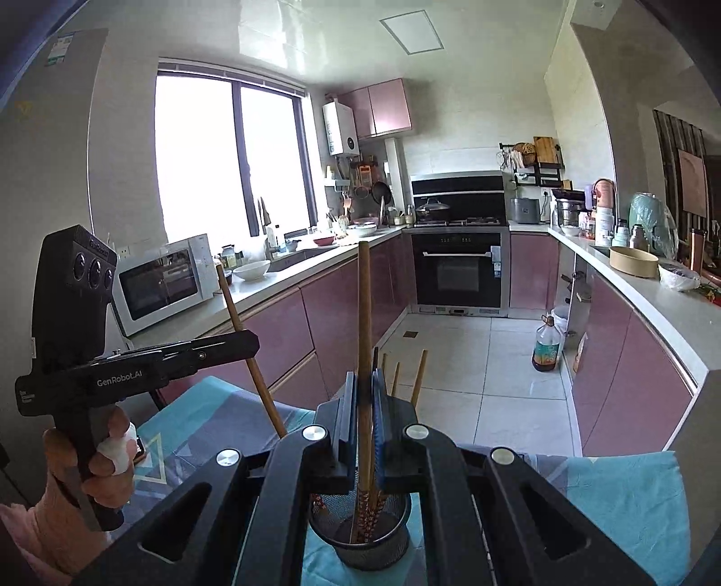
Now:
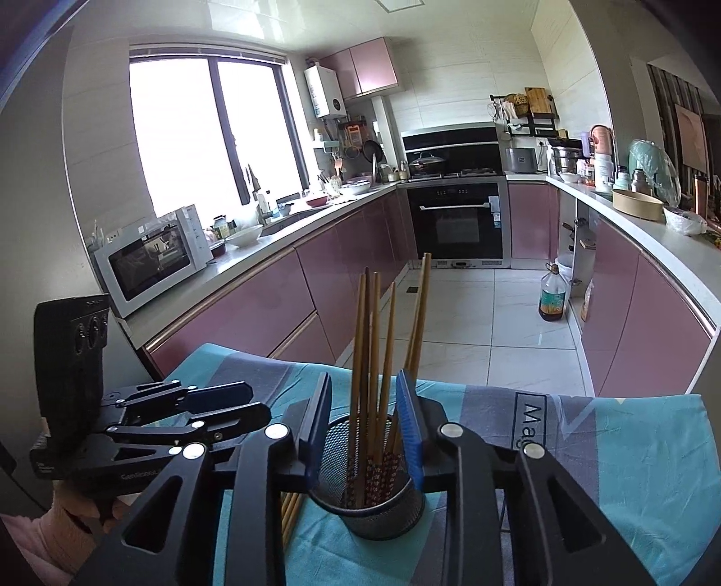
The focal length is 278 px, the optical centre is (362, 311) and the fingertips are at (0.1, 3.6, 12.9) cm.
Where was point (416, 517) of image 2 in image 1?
[401, 553]
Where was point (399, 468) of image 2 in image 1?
[384, 509]
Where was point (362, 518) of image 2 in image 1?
[355, 551]
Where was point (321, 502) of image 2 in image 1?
[321, 536]
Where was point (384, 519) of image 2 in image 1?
[374, 553]
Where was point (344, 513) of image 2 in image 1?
[339, 545]
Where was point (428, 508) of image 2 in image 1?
[411, 545]
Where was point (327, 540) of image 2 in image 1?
[321, 568]
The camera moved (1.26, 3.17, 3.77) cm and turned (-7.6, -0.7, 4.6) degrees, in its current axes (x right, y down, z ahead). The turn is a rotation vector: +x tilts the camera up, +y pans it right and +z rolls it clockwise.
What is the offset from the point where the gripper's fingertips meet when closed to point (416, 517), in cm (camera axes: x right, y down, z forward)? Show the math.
Same point in image 1: (401, 553)
Lens distortion: too large to triangulate
Depth by eye ~ 18.9 cm
Right of the camera ~ 4.6 cm
Down from the camera ~ 17.9 cm
Offset = (right, down, depth) - fingertips = (4.6, 17.9, 18.9) - (0.1, 3.6, 12.9) = (4.5, 14.3, 6.0) cm
Would the fingertips close on that exact spot? no
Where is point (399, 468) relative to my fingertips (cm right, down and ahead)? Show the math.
Same point in image 1: (384, 509)
Lens distortion: too large to triangulate
Depth by eye ~ 18.8 cm
Right of the camera ~ 2.8 cm
Down from the camera ~ 12.0 cm
Offset = (right, down, depth) - fingertips = (2.8, 12.0, 18.8) - (0.1, 3.6, 12.9) = (2.7, 8.4, 5.9) cm
Would the fingertips close on that exact spot? no
